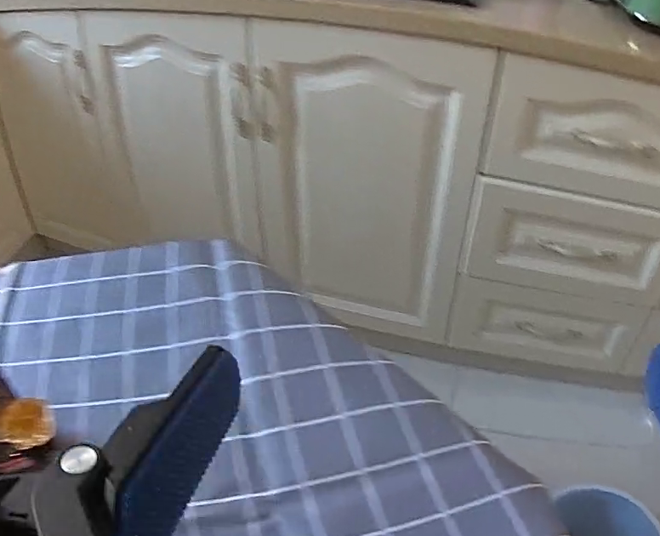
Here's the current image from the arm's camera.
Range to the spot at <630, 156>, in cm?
Somewhere near 70.6 centimetres.
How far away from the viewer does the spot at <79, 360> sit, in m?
Depth: 0.337 metres.
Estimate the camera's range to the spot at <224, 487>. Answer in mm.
The spot at <224, 487> sits about 274 millimetres away.
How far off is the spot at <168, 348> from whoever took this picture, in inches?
The camera is 13.7 inches from the spot at <168, 348>.
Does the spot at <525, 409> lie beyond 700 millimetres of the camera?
yes
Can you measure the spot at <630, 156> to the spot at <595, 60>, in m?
approx 0.174 metres
